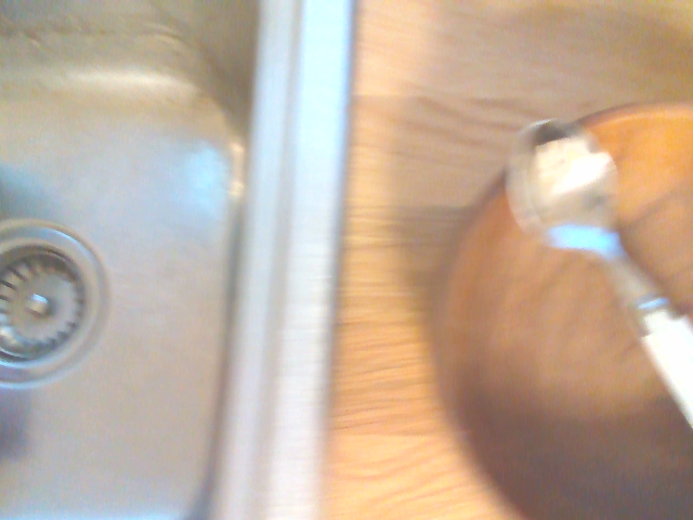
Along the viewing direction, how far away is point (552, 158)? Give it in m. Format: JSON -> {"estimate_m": 0.231}
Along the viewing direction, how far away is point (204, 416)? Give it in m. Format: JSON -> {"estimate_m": 0.465}
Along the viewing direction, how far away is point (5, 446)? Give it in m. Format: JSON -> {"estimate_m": 0.458}
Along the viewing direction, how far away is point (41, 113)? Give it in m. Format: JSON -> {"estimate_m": 0.489}
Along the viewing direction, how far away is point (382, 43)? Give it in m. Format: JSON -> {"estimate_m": 0.299}
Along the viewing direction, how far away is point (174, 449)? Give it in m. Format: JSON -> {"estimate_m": 0.461}
